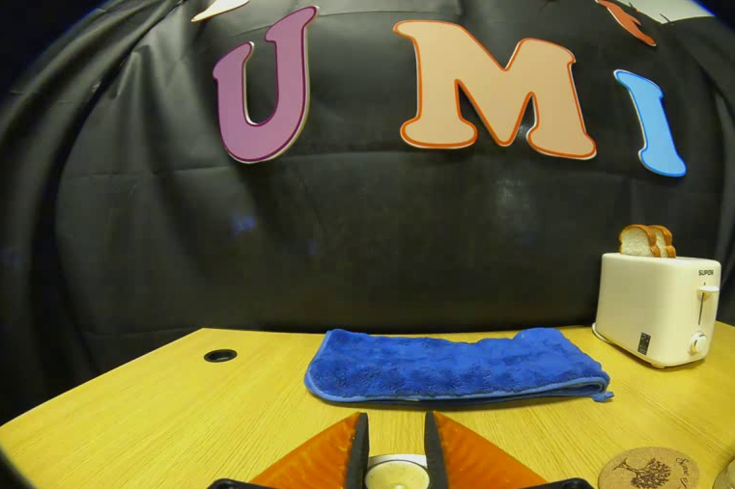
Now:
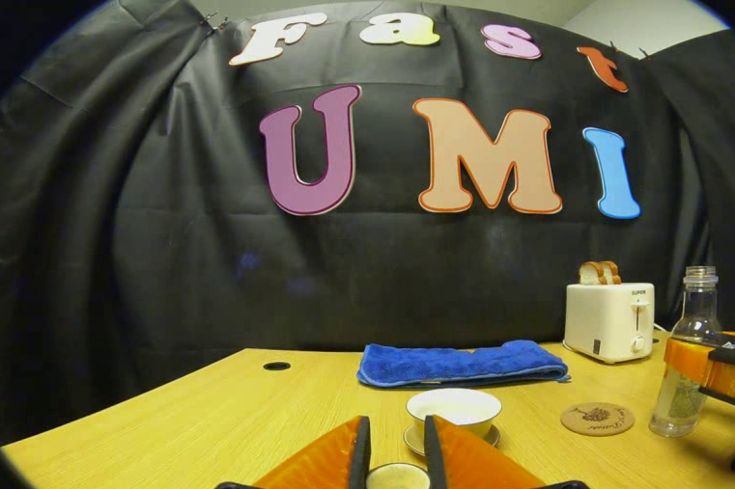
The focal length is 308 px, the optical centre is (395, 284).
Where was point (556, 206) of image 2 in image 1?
[589, 151]
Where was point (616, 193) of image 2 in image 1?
[659, 145]
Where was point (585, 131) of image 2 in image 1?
[617, 73]
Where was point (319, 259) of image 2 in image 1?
[275, 217]
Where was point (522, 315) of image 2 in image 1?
[543, 291]
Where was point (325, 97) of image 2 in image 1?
[280, 25]
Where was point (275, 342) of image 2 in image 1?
[232, 322]
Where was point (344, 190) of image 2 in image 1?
[297, 122]
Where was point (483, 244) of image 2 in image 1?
[492, 193]
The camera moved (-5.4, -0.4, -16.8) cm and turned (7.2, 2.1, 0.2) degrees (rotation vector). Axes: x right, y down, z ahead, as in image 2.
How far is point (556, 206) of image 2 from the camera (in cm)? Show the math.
In image 1: (589, 151)
Lens distortion: too large to triangulate
Estimated depth ~ 60.9 cm
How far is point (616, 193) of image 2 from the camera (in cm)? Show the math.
In image 1: (659, 145)
Lens distortion: too large to triangulate
Estimated depth ~ 60.6 cm
